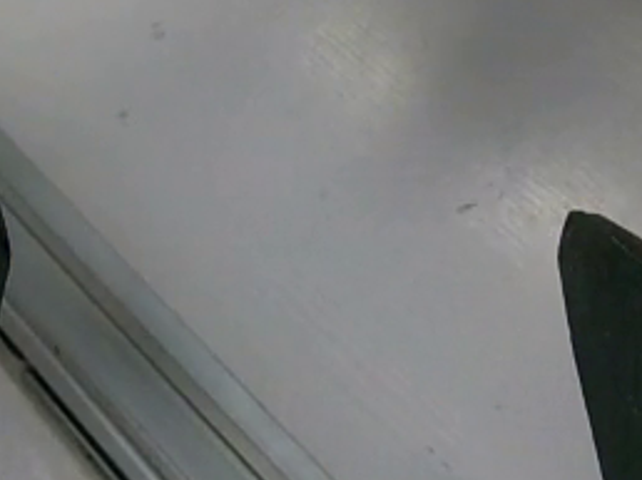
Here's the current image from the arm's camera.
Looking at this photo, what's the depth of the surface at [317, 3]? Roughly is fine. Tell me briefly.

41cm, roughly.

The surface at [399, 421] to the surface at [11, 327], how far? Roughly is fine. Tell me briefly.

Around 18cm, point to point.

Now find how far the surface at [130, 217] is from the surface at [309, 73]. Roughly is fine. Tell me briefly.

Just about 10cm.

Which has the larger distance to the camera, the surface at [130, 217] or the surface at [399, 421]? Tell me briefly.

The surface at [130, 217] is further away.

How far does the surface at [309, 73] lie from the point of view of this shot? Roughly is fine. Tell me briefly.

40cm, roughly.

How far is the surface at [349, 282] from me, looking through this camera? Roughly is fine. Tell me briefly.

38cm from the camera.

